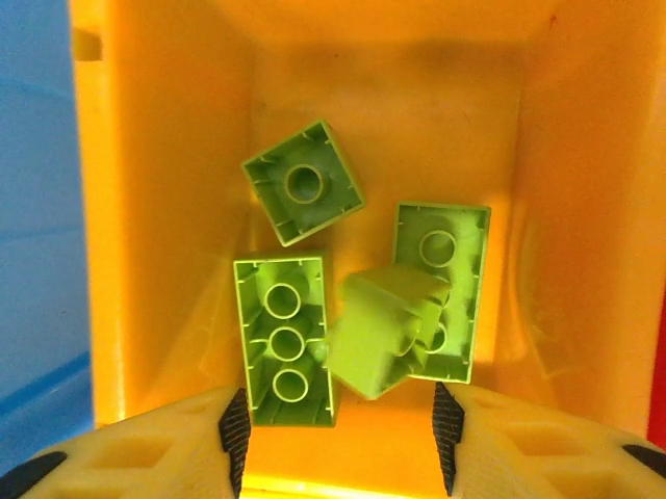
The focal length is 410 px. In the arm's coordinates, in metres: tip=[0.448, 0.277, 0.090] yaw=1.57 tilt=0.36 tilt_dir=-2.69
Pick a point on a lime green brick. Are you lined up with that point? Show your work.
Lime green brick: at (387, 331)
Going straight down, the gripper lands at: (354, 361)
Error right in the image ≈ 0.009 m
Error up in the image ≈ 0.010 m
Image right, in the arm's axes = (cos(yaw), sin(yaw)) = (cos(1.57), sin(1.57)) = (0.001, 1.000)
Image up, in the arm's axes = (-sin(yaw), cos(yaw)) = (-1.000, 0.001)
Move = error right × image right + error up × image up = 0.009 × (0.001, 1.000) + 0.010 × (-1.000, 0.001) = (-0.010, 0.009) m
New position = tip + move = (0.448, 0.277) + (-0.010, 0.009) = (0.438, 0.286) m
Distance to move = √((-0.010)² + 0.009²) = 0.013 m
Lined up (within 0.02 m)? 0.013 < 0.02, so yes
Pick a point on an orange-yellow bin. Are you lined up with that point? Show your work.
Orange-yellow bin: at (155, 208)
Going straight down, the gripper lands at: (354, 361)
Error right in the image ≈ -0.046 m
Error up in the image ≈ 0.046 m
Image right, in the arm's axes = (cos(yaw), sin(yaw)) = (cos(1.57), sin(1.57)) = (0.001, 1.000)
Image up, in the arm's axes = (-sin(yaw), cos(yaw)) = (-1.000, 0.001)
Move = error right × image right + error up × image up = -0.046 × (0.001, 1.000) + 0.046 × (-1.000, 0.001) = (-0.046, -0.046) m
New position = tip + move = (0.448, 0.277) + (-0.046, -0.046) = (0.402, 0.231) m
Distance to move = √((-0.046)² + (-0.046)²) = 0.065 m
Lined up (within 0.02 m)? 0.065 ≥ 0.02, so no
